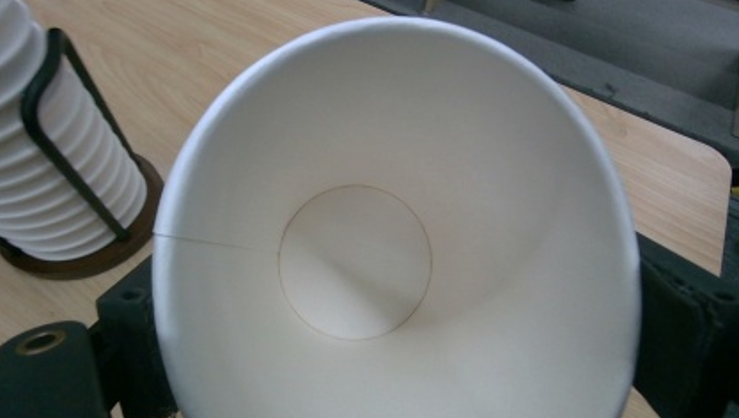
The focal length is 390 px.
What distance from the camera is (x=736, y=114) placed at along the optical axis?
134.3cm

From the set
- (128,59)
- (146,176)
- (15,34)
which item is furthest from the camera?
(128,59)

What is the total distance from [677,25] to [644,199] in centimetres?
186.3

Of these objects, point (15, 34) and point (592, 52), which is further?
point (592, 52)

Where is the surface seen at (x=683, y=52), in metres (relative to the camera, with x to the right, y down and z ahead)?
(1.246, -0.624, 1.523)

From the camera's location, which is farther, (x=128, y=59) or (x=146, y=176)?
(x=128, y=59)

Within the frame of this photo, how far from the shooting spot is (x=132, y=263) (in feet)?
0.850

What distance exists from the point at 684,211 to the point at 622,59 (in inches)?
58.33

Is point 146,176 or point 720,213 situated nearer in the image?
point 146,176

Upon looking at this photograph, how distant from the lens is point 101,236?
9.63 inches

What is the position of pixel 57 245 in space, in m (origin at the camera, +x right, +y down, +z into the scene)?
(-0.189, 0.022, 0.231)

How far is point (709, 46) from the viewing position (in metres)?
1.555

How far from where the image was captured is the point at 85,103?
0.206 m

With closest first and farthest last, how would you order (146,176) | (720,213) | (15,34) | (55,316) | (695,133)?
(15,34) → (55,316) → (146,176) → (720,213) → (695,133)

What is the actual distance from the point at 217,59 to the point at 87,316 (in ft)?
0.853

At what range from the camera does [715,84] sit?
1426 millimetres

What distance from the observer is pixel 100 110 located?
222 millimetres

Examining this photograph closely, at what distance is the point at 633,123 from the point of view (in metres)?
0.370

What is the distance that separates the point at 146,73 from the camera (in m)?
0.363

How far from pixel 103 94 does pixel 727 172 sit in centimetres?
56.2

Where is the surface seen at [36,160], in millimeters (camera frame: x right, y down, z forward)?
(-163, -24, 186)

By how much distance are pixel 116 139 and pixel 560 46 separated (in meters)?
1.650

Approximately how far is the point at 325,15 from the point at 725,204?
1.394 feet
